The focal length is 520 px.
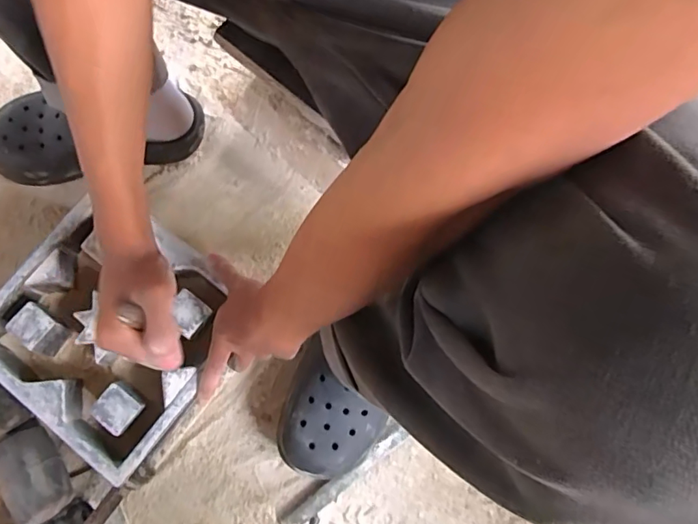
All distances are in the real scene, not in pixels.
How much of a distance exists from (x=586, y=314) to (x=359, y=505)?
530 millimetres

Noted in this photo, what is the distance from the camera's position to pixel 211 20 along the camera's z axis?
732mm

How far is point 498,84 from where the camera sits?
0.187 meters

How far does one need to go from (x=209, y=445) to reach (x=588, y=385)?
53.4cm

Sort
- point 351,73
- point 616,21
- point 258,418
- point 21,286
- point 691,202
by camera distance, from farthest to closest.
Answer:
point 258,418, point 21,286, point 351,73, point 691,202, point 616,21

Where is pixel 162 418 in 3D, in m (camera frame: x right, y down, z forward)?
(-0.185, 0.154, 0.485)

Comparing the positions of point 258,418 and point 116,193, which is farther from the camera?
point 258,418

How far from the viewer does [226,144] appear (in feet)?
2.282

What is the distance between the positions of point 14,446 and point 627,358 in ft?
1.920

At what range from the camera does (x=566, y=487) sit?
0.602 ft

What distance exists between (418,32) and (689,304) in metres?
0.215

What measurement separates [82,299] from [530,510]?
51.2cm

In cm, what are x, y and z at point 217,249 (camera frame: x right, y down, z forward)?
(-17.5, -1.6, 66.0)

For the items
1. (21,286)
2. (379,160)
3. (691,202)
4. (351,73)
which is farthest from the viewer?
(21,286)

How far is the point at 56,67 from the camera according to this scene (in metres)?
0.327

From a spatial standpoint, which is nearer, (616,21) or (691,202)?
(616,21)

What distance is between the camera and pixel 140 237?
374mm

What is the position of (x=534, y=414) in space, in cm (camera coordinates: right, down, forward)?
(5.6, 4.8, 17.9)

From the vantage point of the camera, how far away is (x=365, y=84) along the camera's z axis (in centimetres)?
33.9

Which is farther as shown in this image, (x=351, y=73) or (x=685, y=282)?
(x=351, y=73)

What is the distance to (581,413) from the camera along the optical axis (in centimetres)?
16.8

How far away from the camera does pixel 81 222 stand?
0.515 m

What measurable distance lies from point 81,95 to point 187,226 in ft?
1.086
